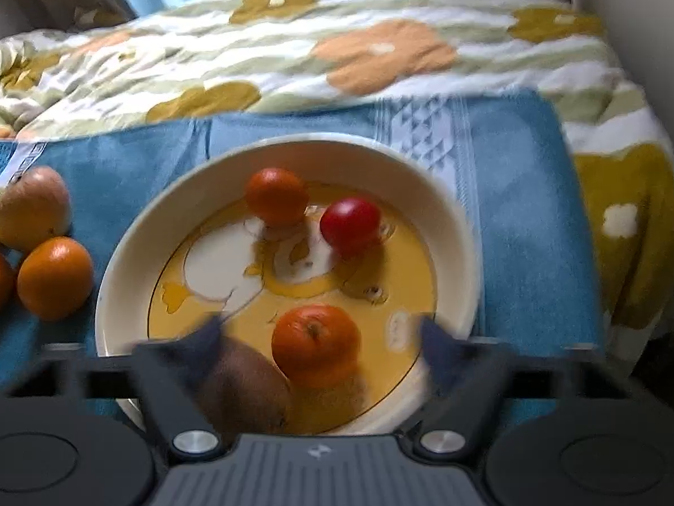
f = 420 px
**Question:** Pushing the small orange fruit @ (56, 274) from its left side in the image, would it travel toward the middle or the edge of the photo?
**Answer:** the middle

**Question:** With col = int(2 * x / width), which index would the blue cloth @ (510, 172) get, column 1 or column 0?
**Answer:** column 1

